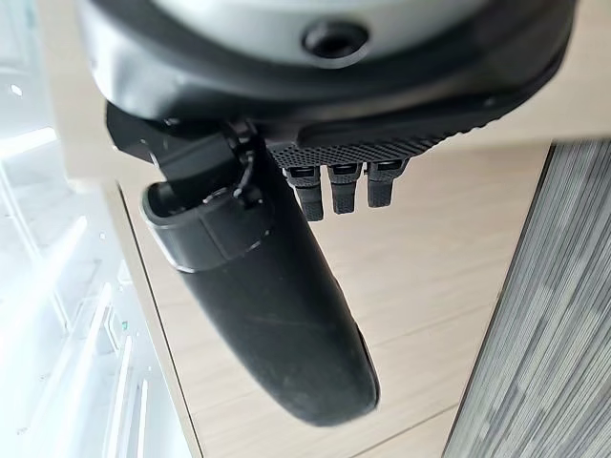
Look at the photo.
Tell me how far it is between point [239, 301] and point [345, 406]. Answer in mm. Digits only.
47
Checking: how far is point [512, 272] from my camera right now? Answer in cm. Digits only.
78.4
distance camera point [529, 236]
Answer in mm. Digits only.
734
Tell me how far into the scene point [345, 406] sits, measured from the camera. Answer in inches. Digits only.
3.3
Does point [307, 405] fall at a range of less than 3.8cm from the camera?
no
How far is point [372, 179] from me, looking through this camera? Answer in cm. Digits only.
16.0
